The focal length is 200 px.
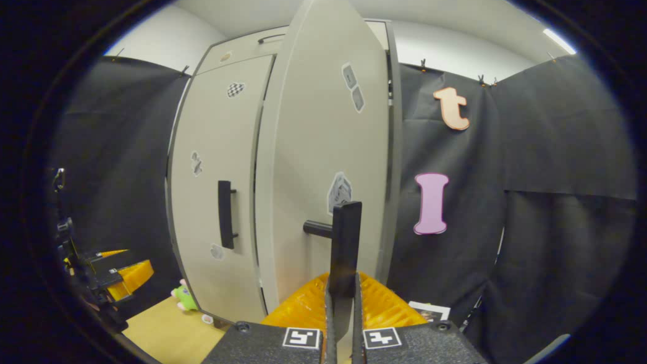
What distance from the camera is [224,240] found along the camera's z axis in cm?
14.4

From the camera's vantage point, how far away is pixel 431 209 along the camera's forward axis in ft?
1.075

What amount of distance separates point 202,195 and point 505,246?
0.511 m

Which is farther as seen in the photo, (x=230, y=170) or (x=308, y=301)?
(x=230, y=170)

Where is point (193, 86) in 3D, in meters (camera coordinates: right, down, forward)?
(-0.159, -0.134, 0.174)

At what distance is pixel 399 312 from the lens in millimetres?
75

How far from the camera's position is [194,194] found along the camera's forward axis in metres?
0.167

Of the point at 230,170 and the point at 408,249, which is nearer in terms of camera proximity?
the point at 230,170

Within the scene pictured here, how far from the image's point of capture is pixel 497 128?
0.896 ft

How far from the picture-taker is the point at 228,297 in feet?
0.528

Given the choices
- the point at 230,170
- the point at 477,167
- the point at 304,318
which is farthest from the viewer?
the point at 477,167

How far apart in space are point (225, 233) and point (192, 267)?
100 mm

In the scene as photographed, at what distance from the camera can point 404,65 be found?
356 millimetres

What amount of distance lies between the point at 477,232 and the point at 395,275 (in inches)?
7.88

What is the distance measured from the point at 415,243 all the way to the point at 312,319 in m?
0.323

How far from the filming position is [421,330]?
0.051 m

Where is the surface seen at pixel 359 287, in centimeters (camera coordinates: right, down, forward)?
(2.2, 7.6, 10.7)
